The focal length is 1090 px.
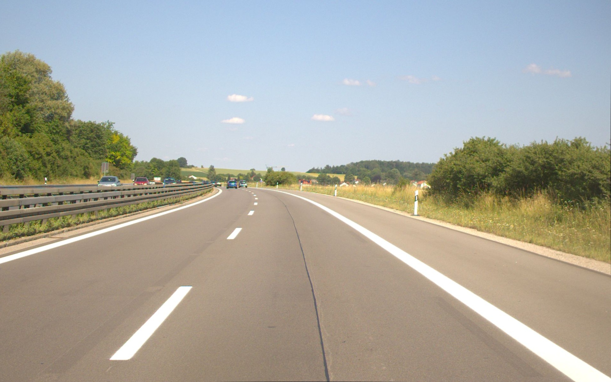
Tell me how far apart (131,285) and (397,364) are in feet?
22.3

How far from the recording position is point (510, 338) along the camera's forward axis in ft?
34.3

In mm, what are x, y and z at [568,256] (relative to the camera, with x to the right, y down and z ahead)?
(5292, 1380, 21734)

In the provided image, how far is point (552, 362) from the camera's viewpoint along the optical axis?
9.14 m

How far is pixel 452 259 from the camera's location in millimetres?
20323

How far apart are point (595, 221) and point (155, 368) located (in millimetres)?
24320

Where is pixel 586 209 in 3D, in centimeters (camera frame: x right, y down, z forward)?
(843, 67, 3243)

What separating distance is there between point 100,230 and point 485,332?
19.3 metres

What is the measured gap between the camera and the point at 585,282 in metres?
16.3

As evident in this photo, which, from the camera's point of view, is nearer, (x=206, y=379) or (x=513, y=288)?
(x=206, y=379)

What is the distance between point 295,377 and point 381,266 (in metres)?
10.5

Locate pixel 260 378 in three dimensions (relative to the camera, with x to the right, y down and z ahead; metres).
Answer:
(-0.33, 1.43, 8.18)

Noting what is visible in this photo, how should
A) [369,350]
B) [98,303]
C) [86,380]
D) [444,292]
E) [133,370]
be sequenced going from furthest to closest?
1. [444,292]
2. [98,303]
3. [369,350]
4. [133,370]
5. [86,380]

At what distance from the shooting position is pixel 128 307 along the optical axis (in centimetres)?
1253

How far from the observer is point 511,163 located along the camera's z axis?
46.7 meters

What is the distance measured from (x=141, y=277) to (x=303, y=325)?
5616mm

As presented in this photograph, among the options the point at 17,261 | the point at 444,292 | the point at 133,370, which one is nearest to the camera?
the point at 133,370

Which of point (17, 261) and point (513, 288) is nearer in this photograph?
point (513, 288)

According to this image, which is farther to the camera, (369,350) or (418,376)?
(369,350)

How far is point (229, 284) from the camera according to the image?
15278 millimetres

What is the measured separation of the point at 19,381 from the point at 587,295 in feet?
28.4

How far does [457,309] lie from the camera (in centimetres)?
1277

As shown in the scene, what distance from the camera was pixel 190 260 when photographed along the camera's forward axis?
64.0ft
